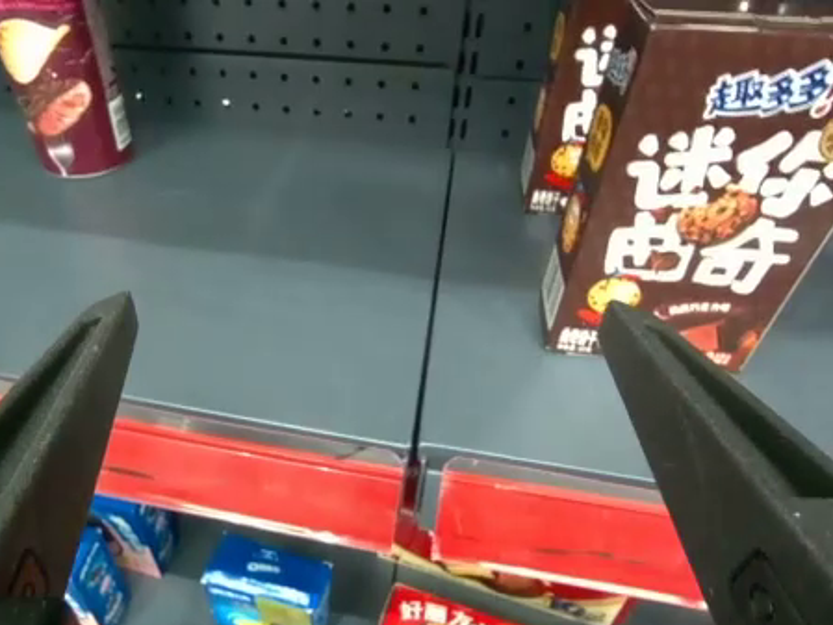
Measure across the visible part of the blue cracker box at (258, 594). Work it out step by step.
True size: about 10.0 cm
Edge pixels: (207, 587), (328, 604)
Size in pixels = sqrt((328 - 207)^2 + (604 - 587)^2) = 122 px
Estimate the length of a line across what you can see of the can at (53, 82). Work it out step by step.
True size: about 6.4 cm
Edge pixels: (17, 95), (111, 63)
Size in pixels = sqrt((111 - 17)^2 + (95 - 63)^2) = 99 px
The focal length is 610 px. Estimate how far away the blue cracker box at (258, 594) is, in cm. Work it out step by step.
Distance from the camera = focal length * true size / size in pixels = 610 * 10.0 / 122 = 50.0 cm
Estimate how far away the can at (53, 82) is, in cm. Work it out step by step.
Distance from the camera = focal length * true size / size in pixels = 610 * 6.4 / 99 = 39.4 cm
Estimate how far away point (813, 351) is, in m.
0.292
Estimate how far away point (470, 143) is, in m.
0.457
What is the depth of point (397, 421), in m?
0.267
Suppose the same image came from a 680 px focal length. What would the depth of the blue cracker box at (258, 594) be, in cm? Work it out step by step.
Distance from the camera = focal length * true size / size in pixels = 680 * 10.0 / 122 = 55.7 cm
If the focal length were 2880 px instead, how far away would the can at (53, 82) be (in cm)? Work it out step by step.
Distance from the camera = focal length * true size / size in pixels = 2880 * 6.4 / 99 = 186.2 cm
